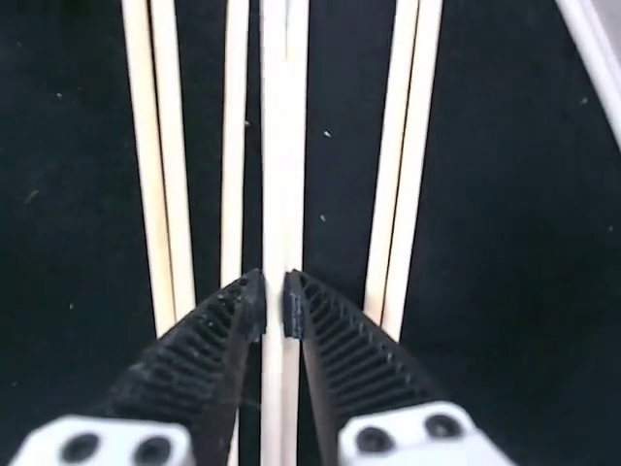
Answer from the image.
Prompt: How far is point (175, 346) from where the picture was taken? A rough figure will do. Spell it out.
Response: ten centimetres

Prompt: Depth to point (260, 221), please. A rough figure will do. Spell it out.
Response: thirteen centimetres

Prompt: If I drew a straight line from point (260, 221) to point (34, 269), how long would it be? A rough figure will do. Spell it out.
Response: seven centimetres

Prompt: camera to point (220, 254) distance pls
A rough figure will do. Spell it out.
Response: thirteen centimetres

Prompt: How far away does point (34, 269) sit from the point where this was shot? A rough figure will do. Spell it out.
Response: thirteen centimetres

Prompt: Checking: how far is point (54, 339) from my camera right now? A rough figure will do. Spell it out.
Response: thirteen centimetres

